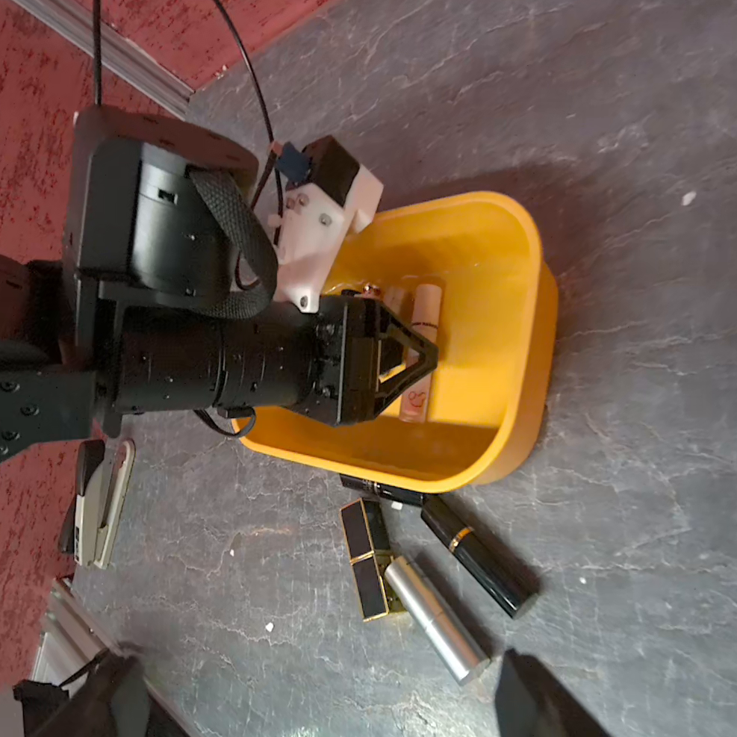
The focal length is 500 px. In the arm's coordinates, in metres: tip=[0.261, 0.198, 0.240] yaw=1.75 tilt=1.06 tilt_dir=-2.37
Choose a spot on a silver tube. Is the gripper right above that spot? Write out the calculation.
Silver tube: at (455, 646)
Going straight down, the gripper lands at: (640, 635)
Gap right in the image ≈ -0.091 m
Gap up in the image ≈ -0.009 m
Image right, in the arm's axes = (cos(yaw), sin(yaw)) = (cos(1.75), sin(1.75)) = (-0.178, 0.984)
Image up, in the arm's axes = (-sin(yaw), cos(yaw)) = (-0.984, -0.178)
Move = gap right * image right + gap up * image up = -0.091 * (-0.178, 0.984) + (-0.009) * (-0.984, -0.178) = (0.025, -0.088) m
New position = tip + move = (0.261, 0.198) + (0.025, -0.088) = (0.286, 0.110) m
Distance to move = sqrt(0.025^2 + (-0.088)^2) = 0.091 m
Lined up (within 0.02 m)? 0.091 >= 0.02, so no
